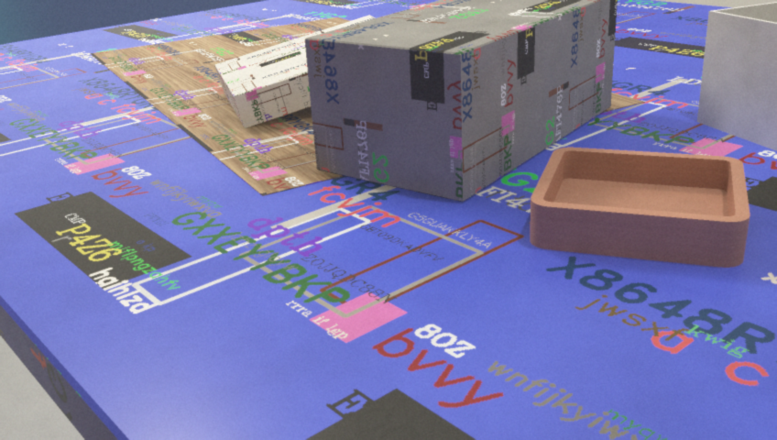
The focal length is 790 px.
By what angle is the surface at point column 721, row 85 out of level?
about 90 deg

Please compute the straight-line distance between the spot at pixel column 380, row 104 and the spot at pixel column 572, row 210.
about 131 mm

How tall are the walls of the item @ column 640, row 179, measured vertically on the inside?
about 16 mm

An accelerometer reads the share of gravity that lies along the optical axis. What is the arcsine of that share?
about 24 deg

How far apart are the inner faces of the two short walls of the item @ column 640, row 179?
about 84 mm

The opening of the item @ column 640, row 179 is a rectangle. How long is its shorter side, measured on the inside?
about 74 mm

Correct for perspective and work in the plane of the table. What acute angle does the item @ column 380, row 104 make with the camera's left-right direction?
about 54 deg

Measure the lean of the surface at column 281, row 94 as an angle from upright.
about 0 deg

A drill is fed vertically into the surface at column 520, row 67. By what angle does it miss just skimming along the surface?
about 0 deg

